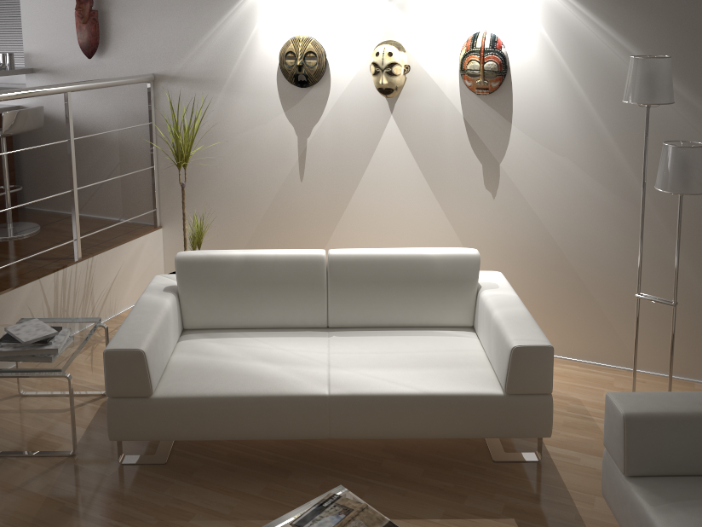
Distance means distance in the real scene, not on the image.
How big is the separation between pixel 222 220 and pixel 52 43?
5.94 feet

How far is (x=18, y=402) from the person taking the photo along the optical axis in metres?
3.79

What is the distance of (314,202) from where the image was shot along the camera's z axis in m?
4.59

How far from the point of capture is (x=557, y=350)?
4.26 meters

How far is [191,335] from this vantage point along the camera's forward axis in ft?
11.7

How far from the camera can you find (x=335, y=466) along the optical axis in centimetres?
330

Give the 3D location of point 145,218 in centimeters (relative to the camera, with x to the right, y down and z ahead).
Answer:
(-143, -31, 516)

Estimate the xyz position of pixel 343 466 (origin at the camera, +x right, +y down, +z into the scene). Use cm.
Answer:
(-3, 83, 331)

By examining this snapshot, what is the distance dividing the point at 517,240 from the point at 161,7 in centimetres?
266

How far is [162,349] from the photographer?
3.22 meters

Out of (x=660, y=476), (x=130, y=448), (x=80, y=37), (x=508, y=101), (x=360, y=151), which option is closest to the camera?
(x=660, y=476)

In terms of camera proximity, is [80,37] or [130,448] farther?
[80,37]

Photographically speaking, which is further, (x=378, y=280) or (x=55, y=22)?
(x=55, y=22)

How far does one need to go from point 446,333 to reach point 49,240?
2.72 metres

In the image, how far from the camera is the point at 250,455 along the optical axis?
3.37 meters

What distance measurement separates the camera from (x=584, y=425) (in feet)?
11.9

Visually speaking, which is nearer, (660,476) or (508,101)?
(660,476)

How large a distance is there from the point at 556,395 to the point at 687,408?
131 centimetres

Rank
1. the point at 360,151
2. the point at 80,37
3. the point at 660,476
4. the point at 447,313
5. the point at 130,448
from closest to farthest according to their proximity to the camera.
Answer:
the point at 660,476 → the point at 130,448 → the point at 447,313 → the point at 360,151 → the point at 80,37

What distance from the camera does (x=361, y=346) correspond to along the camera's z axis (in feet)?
11.3

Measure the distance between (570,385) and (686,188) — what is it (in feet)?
4.20

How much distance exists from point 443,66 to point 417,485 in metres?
2.12

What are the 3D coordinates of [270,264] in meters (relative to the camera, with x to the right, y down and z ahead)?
(-0.38, 0.00, 3.60)
